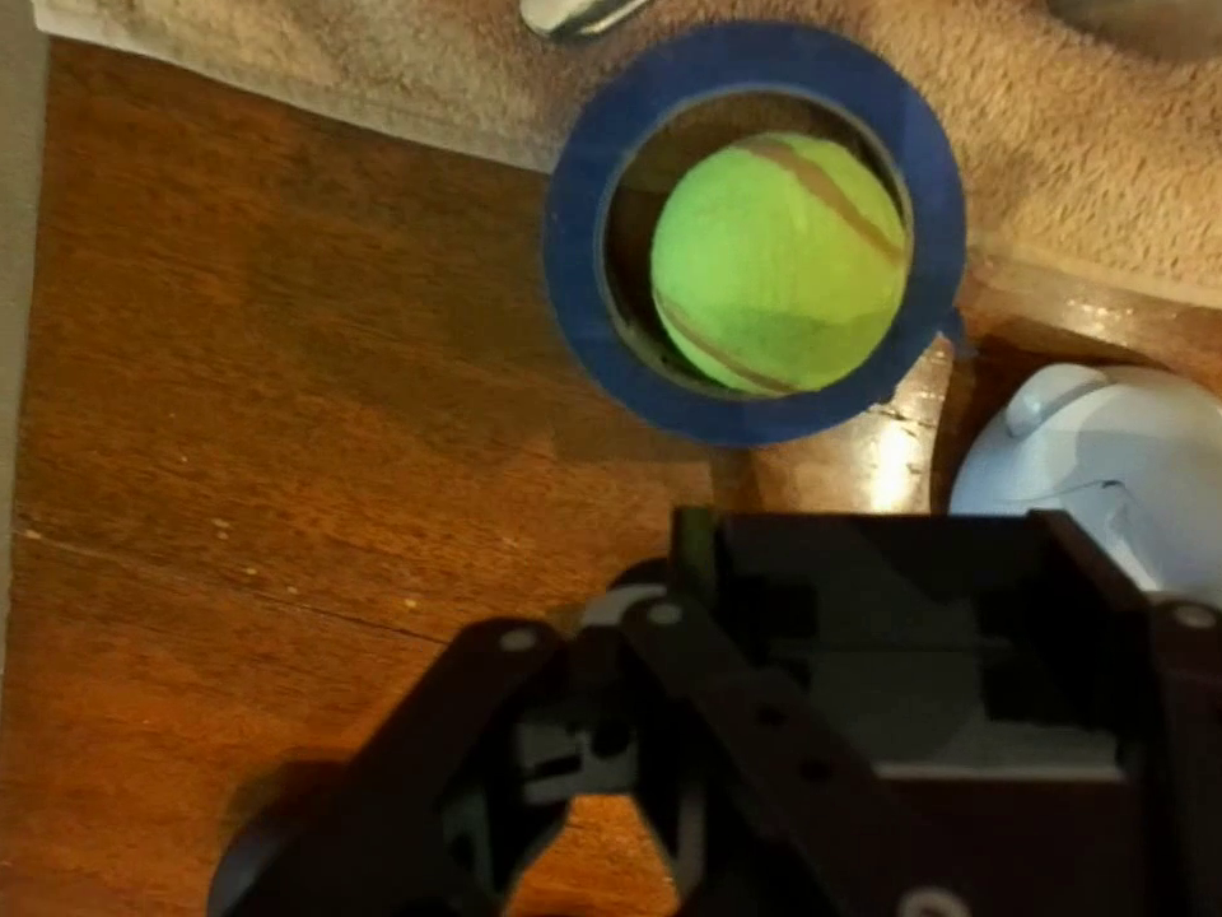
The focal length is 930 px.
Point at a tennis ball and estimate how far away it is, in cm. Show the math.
Location: (780, 237)
Edges: (749, 393), (806, 137)
Size in pixels = √((806 − 749)² + (393 − 137)²) = 262 px
True size ≈ 6.1 cm
Depth = focal length × true size ÷ size in pixels = 930 × 6.1 ÷ 262 = 21.7 cm
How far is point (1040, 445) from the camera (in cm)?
24.4
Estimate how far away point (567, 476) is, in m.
0.287
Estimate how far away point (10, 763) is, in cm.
32.0
